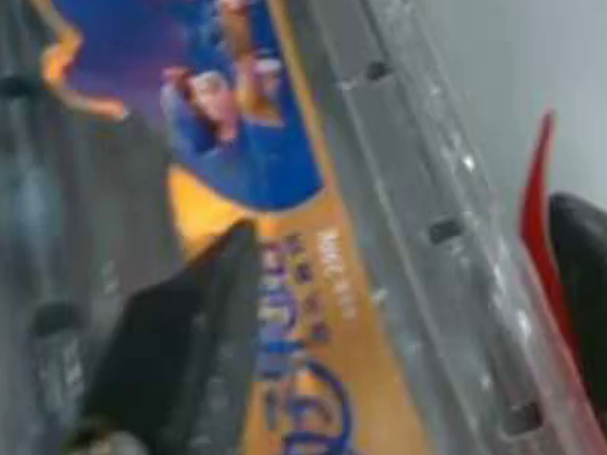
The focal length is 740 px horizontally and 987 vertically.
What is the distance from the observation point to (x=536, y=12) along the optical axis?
247 millimetres

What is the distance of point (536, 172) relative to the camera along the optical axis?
254 millimetres

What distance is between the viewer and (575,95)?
0.24 metres

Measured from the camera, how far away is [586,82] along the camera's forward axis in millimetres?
238
